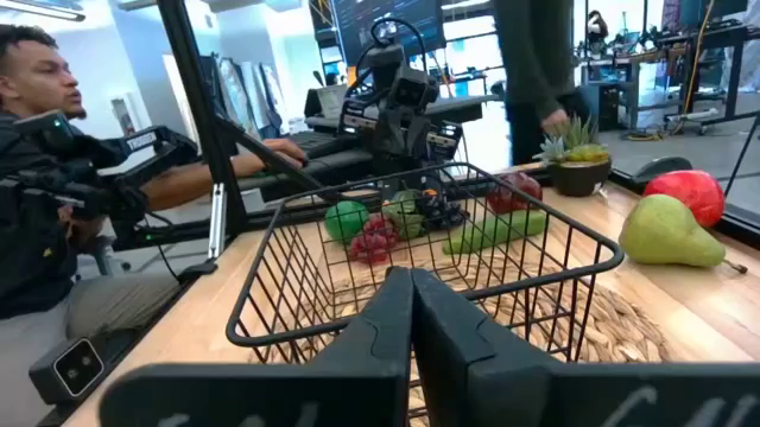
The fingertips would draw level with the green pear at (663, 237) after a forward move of 27 centimeters.
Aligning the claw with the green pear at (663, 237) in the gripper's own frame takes 29 centimeters to the right and 11 centimeters down.
